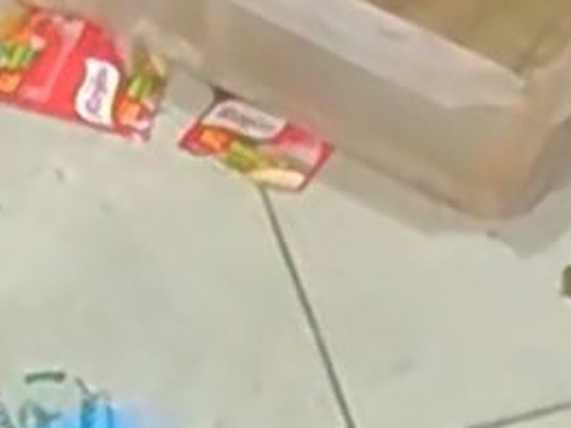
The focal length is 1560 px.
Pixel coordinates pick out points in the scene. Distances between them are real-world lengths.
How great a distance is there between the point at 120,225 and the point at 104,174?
0.128ft

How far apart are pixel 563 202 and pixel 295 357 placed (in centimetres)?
19.9

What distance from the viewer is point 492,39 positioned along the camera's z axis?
997 millimetres

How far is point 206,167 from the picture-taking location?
0.947 metres

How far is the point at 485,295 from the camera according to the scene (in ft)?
2.973

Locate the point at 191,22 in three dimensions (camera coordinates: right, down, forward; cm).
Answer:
(-5.9, -11.9, 97.6)

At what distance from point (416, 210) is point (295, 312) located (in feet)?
0.351

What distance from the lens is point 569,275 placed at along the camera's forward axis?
0.915 m

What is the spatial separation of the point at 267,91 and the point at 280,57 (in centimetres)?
2.3

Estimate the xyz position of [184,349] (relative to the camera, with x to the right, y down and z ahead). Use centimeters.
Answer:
(-5.7, 7.6, 87.6)

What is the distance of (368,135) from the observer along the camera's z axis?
955mm

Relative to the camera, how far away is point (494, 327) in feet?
2.929

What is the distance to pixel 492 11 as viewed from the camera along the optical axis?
1011 mm

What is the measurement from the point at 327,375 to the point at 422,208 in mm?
135

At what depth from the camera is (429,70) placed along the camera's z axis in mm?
835

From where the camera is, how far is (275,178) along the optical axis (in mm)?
943

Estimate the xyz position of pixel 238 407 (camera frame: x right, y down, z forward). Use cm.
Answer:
(-2.6, 10.6, 85.3)
